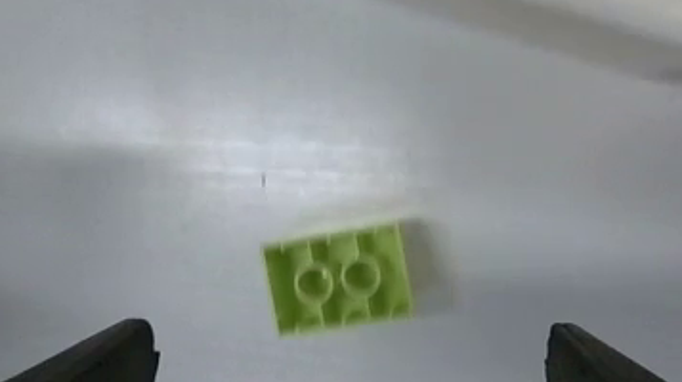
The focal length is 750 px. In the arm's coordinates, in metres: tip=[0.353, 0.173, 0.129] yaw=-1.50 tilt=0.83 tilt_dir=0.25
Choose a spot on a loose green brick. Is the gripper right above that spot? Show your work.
Loose green brick: at (344, 275)
Spot straight below the gripper: (425, 278)
Offset right in the picture: about -0.024 m
Offset up in the picture: about 0.003 m
Picture right, in the arm's axes = (cos(yaw), sin(yaw)) = (cos(-1.50), sin(-1.50)) = (0.071, -0.997)
Picture up, in the arm's axes = (-sin(yaw), cos(yaw)) = (0.997, 0.071)
Move = offset right * picture right + offset up * picture up = -0.024 * (0.071, -0.997) + 0.003 * (0.997, 0.071) = (0.001, 0.024) m
Target = tip + move = (0.353, 0.173) + (0.001, 0.024) = (0.354, 0.197) m
Distance to move = sqrt(0.001^2 + 0.024^2) = 0.024 m
Lined up (within 0.02 m)? 0.024 >= 0.02, so no
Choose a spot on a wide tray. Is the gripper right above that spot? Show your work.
Wide tray: at (608, 10)
Spot straight below the gripper: (425, 278)
Offset right in the picture: about 0.052 m
Offset up in the picture: about 0.069 m
Picture right, in the arm's axes = (cos(yaw), sin(yaw)) = (cos(-1.50), sin(-1.50)) = (0.071, -0.997)
Picture up, in the arm's axes = (-sin(yaw), cos(yaw)) = (0.997, 0.071)
Move = offset right * picture right + offset up * picture up = 0.052 * (0.071, -0.997) + 0.069 * (0.997, 0.071) = (0.072, -0.047) m
Target = tip + move = (0.353, 0.173) + (0.072, -0.047) = (0.425, 0.126) m
Distance to move = sqrt(0.072^2 + (-0.047)^2) = 0.086 m
Lined up (within 0.02 m)? 0.086 >= 0.02, so no
